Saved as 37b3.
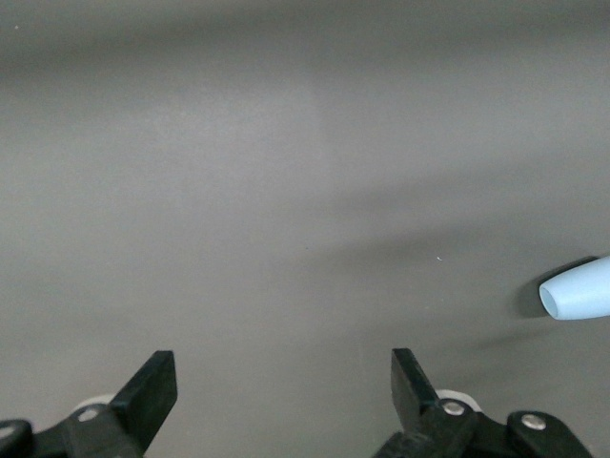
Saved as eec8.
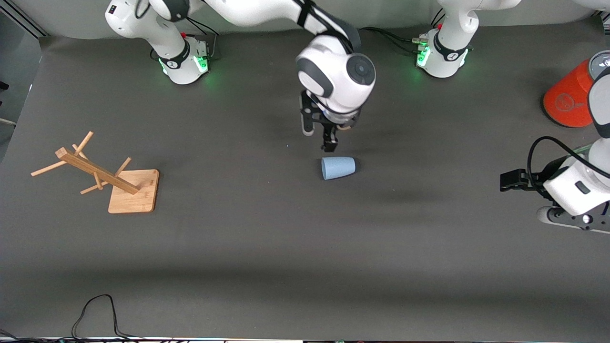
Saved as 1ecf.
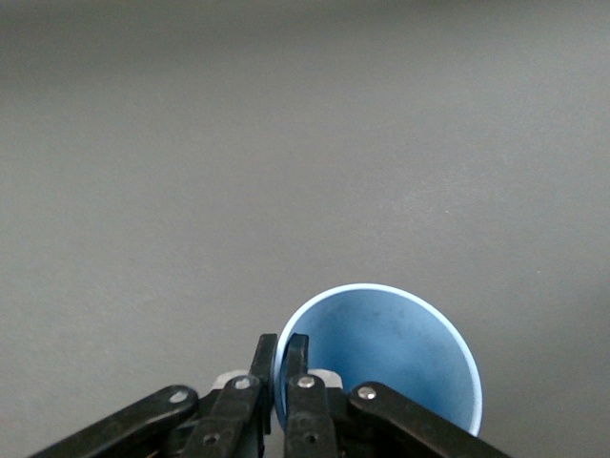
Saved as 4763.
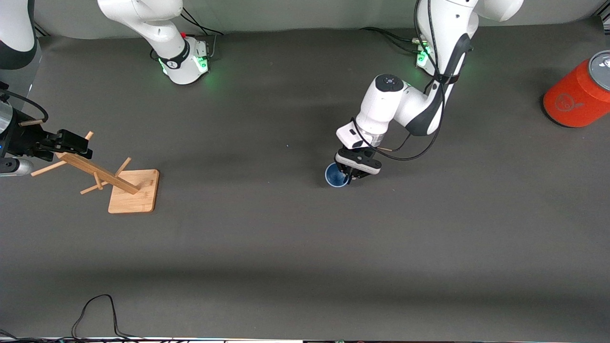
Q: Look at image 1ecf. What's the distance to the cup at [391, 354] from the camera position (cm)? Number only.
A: 18.8
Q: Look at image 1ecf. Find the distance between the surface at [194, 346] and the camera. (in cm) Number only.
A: 25.0
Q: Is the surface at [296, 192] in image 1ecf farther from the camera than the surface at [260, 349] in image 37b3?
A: no
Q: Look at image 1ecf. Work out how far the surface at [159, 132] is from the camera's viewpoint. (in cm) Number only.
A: 30.3
